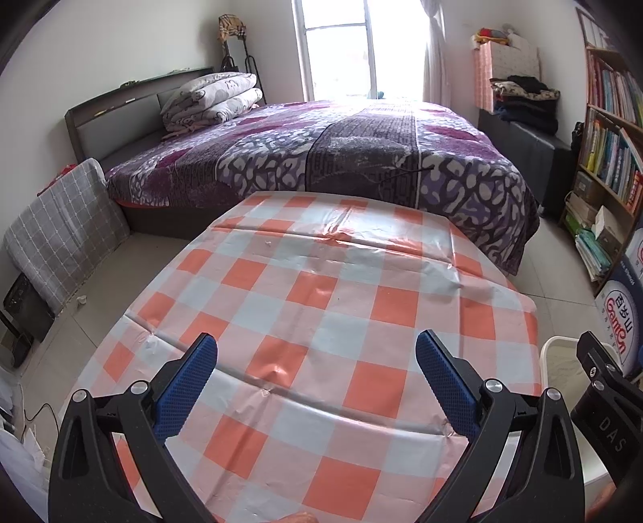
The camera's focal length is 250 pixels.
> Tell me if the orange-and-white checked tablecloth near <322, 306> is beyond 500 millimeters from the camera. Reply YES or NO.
NO
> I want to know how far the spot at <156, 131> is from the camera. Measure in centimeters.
136 centimeters
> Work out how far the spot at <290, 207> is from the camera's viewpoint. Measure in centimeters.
50 centimeters
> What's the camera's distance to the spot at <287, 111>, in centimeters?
127 centimeters
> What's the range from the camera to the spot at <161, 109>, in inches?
52 inches
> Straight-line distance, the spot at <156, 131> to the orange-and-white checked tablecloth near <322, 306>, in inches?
76 inches
